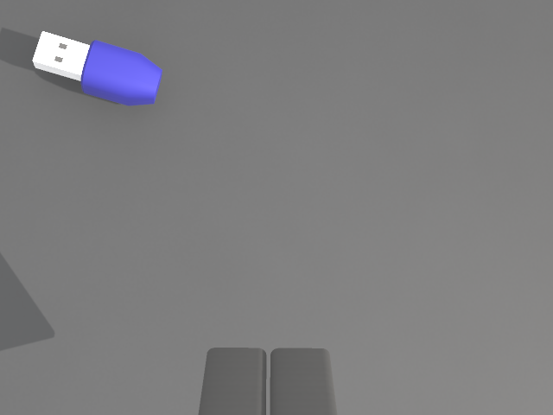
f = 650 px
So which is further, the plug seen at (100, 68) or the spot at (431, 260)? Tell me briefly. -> Looks like the spot at (431, 260).
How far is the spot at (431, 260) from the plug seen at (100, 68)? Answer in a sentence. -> I'd say 10.0 cm.
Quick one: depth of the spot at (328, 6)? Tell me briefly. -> About 18.6 cm.
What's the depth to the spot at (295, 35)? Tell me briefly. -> 18.2 cm.
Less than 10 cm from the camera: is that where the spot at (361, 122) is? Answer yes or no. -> no
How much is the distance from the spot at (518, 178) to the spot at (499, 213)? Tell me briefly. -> About 1.3 cm apart.
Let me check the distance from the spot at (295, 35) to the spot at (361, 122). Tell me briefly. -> Approximately 3.1 cm.
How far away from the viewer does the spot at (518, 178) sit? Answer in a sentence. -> That's 19.0 cm.
